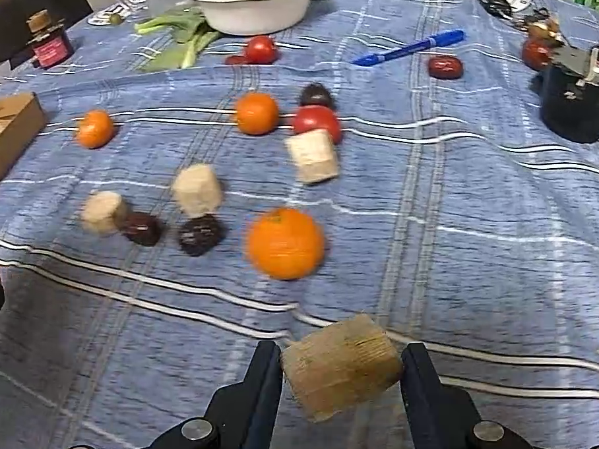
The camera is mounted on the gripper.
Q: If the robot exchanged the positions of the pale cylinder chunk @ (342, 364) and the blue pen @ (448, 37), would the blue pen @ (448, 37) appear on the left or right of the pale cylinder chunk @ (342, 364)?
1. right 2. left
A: 2
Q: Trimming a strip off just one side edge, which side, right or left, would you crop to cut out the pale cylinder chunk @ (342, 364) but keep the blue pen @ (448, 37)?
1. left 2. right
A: 1
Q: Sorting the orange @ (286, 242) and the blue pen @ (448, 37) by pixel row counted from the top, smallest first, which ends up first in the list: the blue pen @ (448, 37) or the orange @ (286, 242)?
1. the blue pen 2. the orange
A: 1
